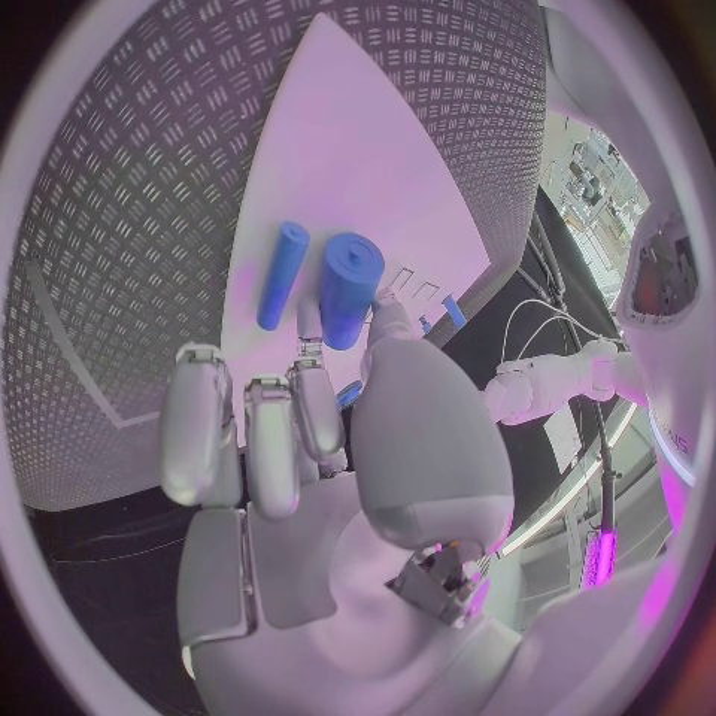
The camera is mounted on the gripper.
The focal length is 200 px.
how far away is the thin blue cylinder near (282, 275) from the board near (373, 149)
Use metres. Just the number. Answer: 0.066
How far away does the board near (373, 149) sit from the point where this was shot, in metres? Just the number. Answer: 0.077
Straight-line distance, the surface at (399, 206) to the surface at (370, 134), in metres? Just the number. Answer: 0.048
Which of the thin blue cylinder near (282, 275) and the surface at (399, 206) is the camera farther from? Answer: surface at (399, 206)
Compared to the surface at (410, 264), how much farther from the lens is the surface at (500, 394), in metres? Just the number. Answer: 0.163
